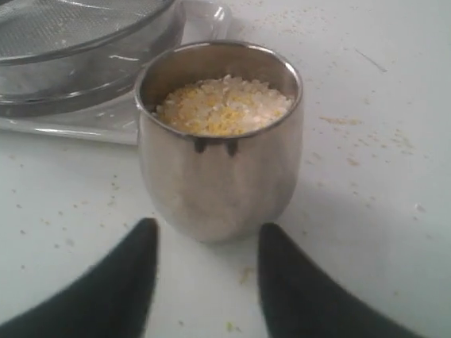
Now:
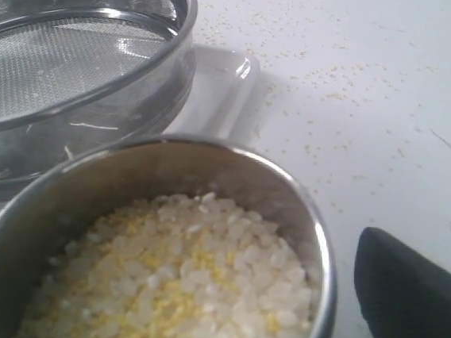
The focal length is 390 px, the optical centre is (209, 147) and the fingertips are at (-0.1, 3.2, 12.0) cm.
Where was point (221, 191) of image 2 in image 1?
[232, 74]
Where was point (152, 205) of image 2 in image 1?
[196, 85]
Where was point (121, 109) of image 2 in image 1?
[143, 43]
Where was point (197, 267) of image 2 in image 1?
[234, 101]
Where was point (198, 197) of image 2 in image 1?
[221, 79]
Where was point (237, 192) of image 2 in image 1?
[242, 72]
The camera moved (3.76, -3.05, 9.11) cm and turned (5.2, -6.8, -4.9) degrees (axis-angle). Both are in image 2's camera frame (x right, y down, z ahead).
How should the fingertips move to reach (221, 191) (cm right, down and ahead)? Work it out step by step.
In image 1: (232, 74)
Lens distortion: small
Without the rotation = (232, 74) rotated by (-5.2, 6.8, 4.9) degrees = (283, 114)
Shift in y = 114 - 191 = -77 px
Pixels from centre = 114 - 147 = -33 px
Depth = (focal length × move down - pixels from centre × move ahead) / shift = (390 × (-3.05) - (-33) × 9.11) / (-77) = (-1189.5 - (-300.63)) / (-77) = -888.87 / (-77) = 11.5 cm
Right of the camera = (x - centre x) × depth / focal length = (221 - 209) × 11.5 / 390 = 0.4 cm
Down from the camera = (y - centre y) × depth / focal length = (191 - 147) × 11.5 / 390 = 1.3 cm
Offset = (right, down, depth) - fingertips = (0.4, 1.3, 11.5) - (-0.1, 3.2, 12.0) = (0.5, -1.9, -0.5) cm
Would closing now pinch that exact spot? no
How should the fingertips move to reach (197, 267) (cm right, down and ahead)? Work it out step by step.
In image 1: (234, 101)
Lens distortion: small
Without the rotation = (234, 101) rotated by (-5.2, 6.8, 4.9) degrees = (283, 140)
Shift in y = 140 - 267 = -127 px
Pixels from centre = 140 - 147 = -7 px
Depth = (focal length × move down - pixels from centre × move ahead) / shift = (390 × (-3.05) - (-7) × 9.11) / (-127) = (-1189.5 - (-63.77)) / (-127) = -1125.73 / (-127) = 8.9 cm
Right of the camera = (x - centre x) × depth / focal length = (197 - 209) × 8.9 / 390 = -0.3 cm
Down from the camera = (y - centre y) × depth / focal length = (267 - 147) × 8.9 / 390 = 2.7 cm
Offset = (right, down, depth) - fingertips = (-0.3, 2.7, 8.9) - (-0.1, 3.2, 12.0) = (-0.2, -0.5, -3.1) cm
Would closing now pinch that exact spot? maybe
